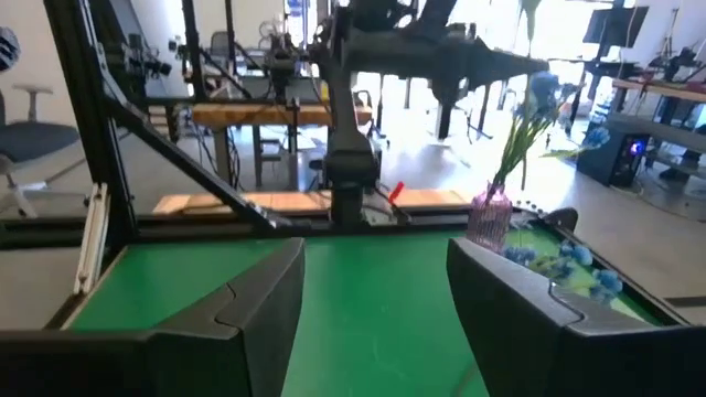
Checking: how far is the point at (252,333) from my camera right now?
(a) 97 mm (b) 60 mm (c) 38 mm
(b)
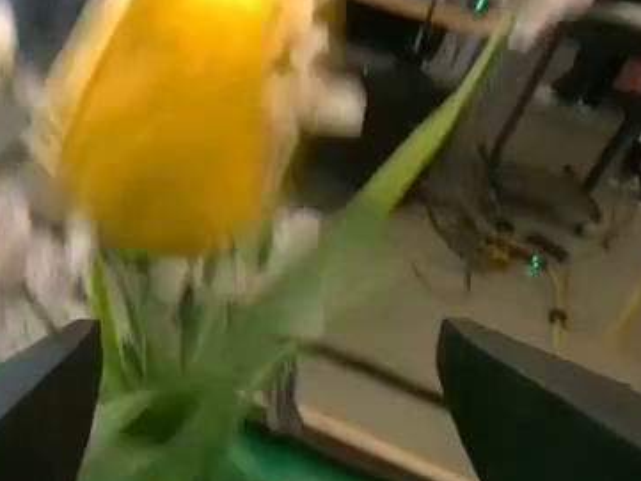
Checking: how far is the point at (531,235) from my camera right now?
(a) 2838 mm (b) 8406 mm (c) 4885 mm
(a)
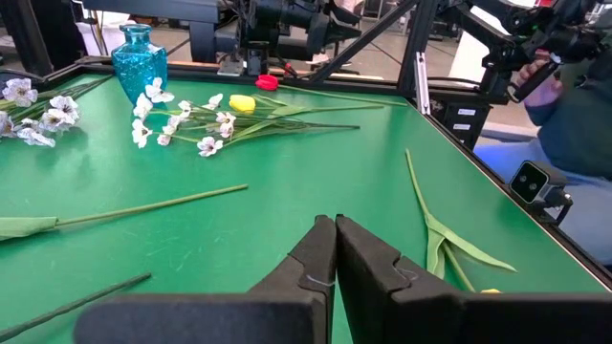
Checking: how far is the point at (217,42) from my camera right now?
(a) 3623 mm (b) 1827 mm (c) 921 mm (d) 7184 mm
(c)
